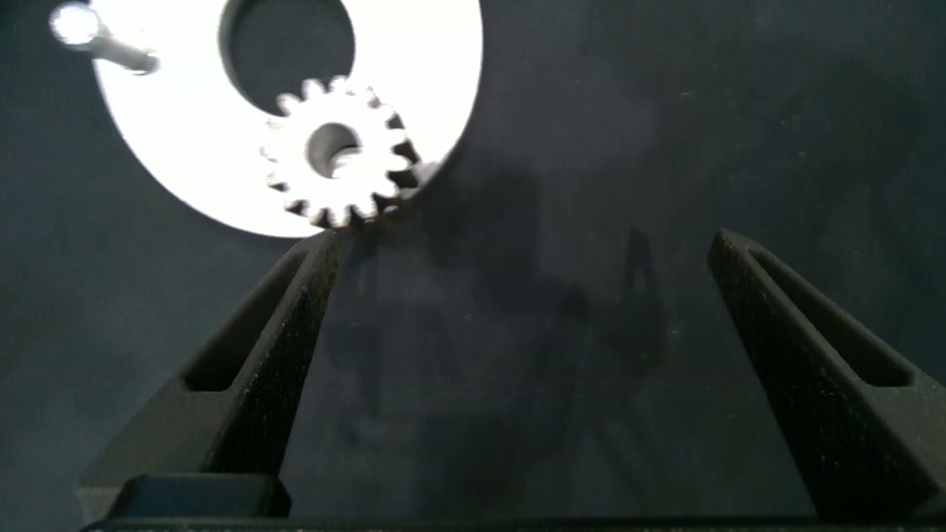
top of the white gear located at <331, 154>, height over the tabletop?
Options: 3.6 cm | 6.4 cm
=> 3.6 cm
